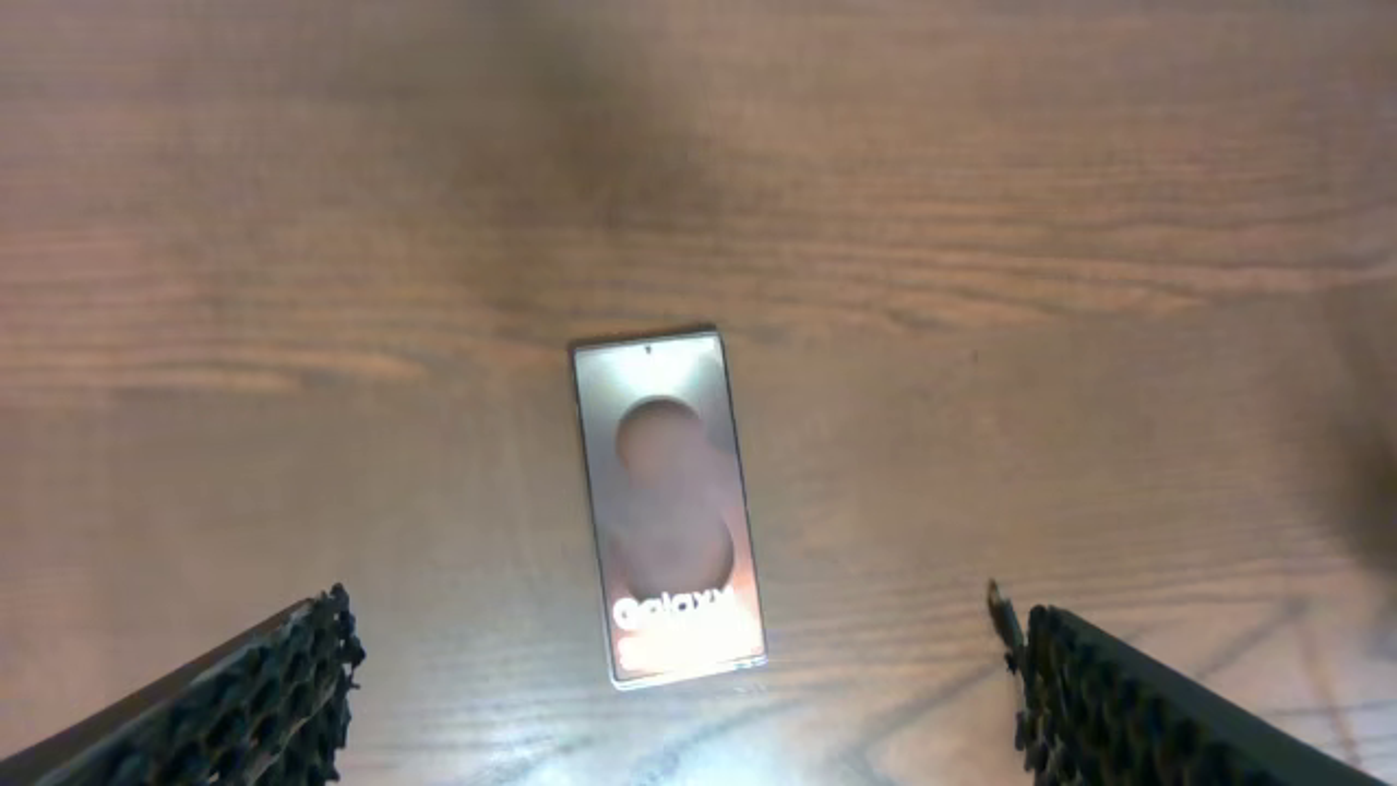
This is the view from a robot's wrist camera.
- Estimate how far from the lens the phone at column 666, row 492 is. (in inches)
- Close to 13.9 in.
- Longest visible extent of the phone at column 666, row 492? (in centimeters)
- I'd say 16.7 cm.
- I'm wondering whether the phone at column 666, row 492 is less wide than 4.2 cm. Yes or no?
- No
